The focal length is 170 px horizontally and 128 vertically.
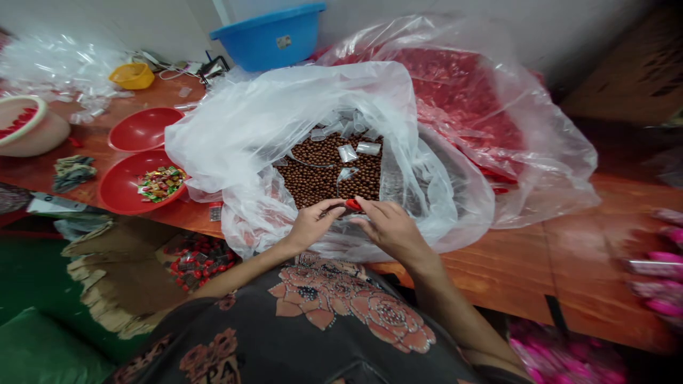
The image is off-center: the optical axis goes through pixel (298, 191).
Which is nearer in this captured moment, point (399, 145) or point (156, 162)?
point (399, 145)

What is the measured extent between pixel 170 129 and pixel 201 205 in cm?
26.5

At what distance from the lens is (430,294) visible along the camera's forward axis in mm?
246

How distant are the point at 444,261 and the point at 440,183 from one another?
9.70 inches

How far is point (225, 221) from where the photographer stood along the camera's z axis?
366 mm

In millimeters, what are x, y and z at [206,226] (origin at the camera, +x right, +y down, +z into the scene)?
(-254, 127, 462)

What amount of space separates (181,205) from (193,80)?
0.754m

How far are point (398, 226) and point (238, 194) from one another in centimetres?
30.8

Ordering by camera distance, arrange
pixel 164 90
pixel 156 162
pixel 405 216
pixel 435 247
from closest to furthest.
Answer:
pixel 405 216, pixel 435 247, pixel 156 162, pixel 164 90

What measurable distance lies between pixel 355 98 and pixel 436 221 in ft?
1.259

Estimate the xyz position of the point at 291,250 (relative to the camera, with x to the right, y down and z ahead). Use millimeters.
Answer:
(-12, 125, 272)

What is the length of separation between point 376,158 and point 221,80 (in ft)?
1.939

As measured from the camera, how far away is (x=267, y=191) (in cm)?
40.7

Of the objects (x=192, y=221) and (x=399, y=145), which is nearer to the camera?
(x=399, y=145)

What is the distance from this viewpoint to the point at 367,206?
26.7cm

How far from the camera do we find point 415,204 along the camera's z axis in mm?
338

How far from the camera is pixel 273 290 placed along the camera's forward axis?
7.72 inches

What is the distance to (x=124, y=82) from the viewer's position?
71.2 cm

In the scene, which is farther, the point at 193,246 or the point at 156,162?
the point at 193,246

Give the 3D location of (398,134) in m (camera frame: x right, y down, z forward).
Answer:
(0.201, -0.154, 0.338)

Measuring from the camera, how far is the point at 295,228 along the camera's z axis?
0.935 ft

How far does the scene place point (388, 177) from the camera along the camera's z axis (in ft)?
1.261

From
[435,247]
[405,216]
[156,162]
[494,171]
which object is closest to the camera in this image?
[405,216]
